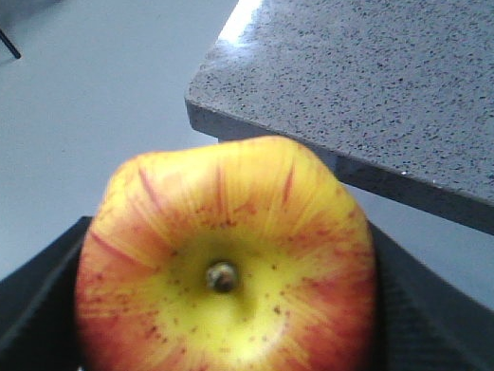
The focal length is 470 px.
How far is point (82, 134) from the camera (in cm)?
137.0
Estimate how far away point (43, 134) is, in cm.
137.8
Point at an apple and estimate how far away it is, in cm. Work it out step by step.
Pixel: (227, 259)
Edge pixels: (81, 257), (374, 257)
Size in pixels = 374 - 81 = 293 px
Real size ≈ 5.8 cm
Distance = focal length · real size / size in pixels = 470 · 5.8 / 293 = 9.3 cm
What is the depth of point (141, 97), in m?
1.43
